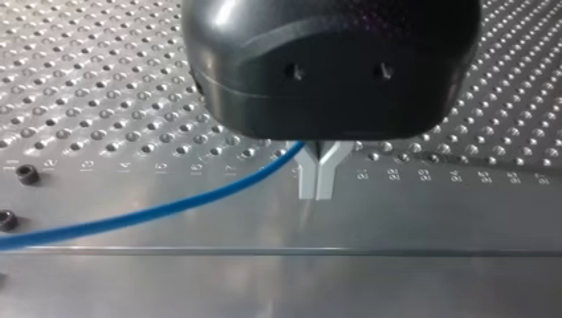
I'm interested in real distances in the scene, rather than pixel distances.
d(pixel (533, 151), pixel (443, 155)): 2.7 inches
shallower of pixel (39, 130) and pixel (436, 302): pixel (436, 302)
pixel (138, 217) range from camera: 8.1 inches
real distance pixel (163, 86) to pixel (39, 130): 3.2 inches
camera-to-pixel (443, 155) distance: 10.5 inches
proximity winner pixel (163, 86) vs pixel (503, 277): pixel (503, 277)
